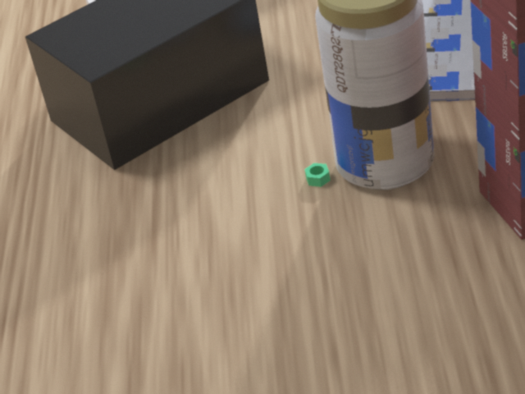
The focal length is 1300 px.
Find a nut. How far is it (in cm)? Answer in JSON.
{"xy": [317, 175], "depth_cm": 91.9}
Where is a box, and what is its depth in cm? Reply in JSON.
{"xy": [145, 69], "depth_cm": 94.6}
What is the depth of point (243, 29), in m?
0.989
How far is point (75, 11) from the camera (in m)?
0.997
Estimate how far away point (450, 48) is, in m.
1.013
